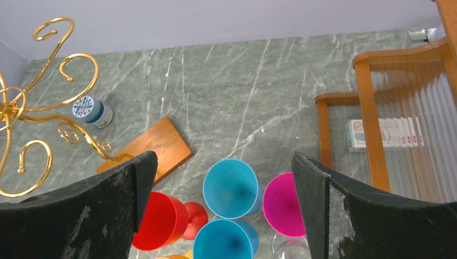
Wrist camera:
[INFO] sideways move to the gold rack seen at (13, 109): left: 23.9 cm
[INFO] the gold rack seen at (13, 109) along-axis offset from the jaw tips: 9.9 cm
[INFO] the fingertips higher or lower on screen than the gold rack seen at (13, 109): lower
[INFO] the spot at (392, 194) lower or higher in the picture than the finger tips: lower
